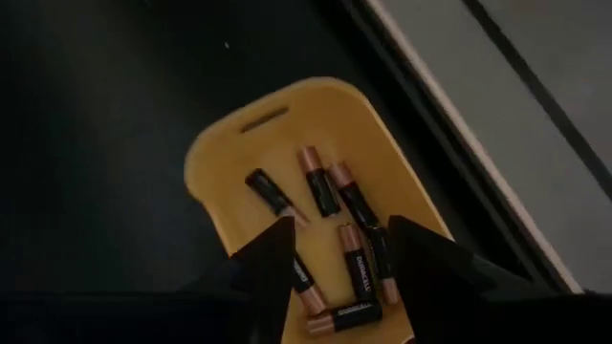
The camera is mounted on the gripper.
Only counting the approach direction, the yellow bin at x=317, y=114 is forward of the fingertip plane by 9.6cm.
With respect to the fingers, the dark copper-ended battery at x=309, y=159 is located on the left.
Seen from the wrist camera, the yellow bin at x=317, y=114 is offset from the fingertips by 0.5cm left.
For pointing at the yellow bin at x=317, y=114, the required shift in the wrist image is up.
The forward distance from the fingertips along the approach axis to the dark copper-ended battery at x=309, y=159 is 10.4cm.
